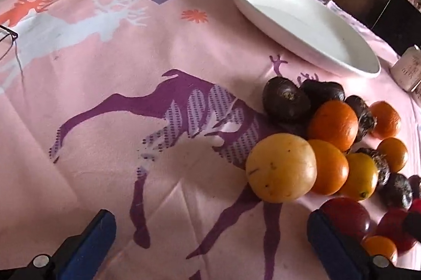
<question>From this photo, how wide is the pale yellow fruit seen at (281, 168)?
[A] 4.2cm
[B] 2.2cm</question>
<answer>[A] 4.2cm</answer>
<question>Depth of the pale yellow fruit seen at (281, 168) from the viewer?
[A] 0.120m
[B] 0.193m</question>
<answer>[A] 0.120m</answer>
